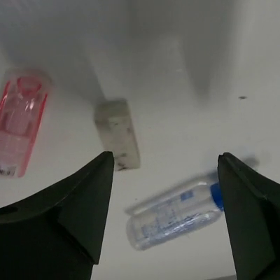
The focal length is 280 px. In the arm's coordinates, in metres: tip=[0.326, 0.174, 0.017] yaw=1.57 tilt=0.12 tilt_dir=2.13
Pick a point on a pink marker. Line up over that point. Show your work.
Pink marker: at (13, 125)
Spot straight below the gripper: (159, 111)
Error right in the picture ≈ -0.083 m
Error up in the picture ≈ 0.008 m (as if seen from straight overhead; perspective puts the point's pixel below the landing spot)
Picture right, in the arm's axes = (cos(yaw), sin(yaw)) = (cos(1.57), sin(1.57)) = (0.001, 1.000)
Picture up, in the arm's axes = (-sin(yaw), cos(yaw)) = (-1.000, 0.001)
Move = error right × picture right + error up × picture up = -0.083 × (0.001, 1.000) + 0.008 × (-1.000, 0.001) = (-0.008, -0.083) m
New position = tip + move = (0.326, 0.174) + (-0.008, -0.083) = (0.318, 0.091) m
Distance to move = √((-0.008)² + (-0.083)²) = 0.083 m
Lined up before moving (within 0.02 m)? 0.083 ≥ 0.02, so no
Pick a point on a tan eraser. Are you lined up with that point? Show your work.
Tan eraser: at (117, 133)
Spot straight below the gripper: (159, 111)
Error right in the picture ≈ -0.027 m
Error up in the picture ≈ -0.006 m
Picture right, in the arm's axes = (cos(yaw), sin(yaw)) = (cos(1.57), sin(1.57)) = (0.001, 1.000)
Picture up, in the arm's axes = (-sin(yaw), cos(yaw)) = (-1.000, 0.001)
Move = error right × picture right + error up × picture up = -0.027 × (0.001, 1.000) + (-0.006) × (-1.000, 0.001) = (0.006, -0.027) m
New position = tip + move = (0.326, 0.174) + (0.006, -0.027) = (0.332, 0.147) m
Distance to move = √(0.006² + (-0.027)²) = 0.028 m
Lined up (within 0.02 m)? 0.028 ≥ 0.02, so no
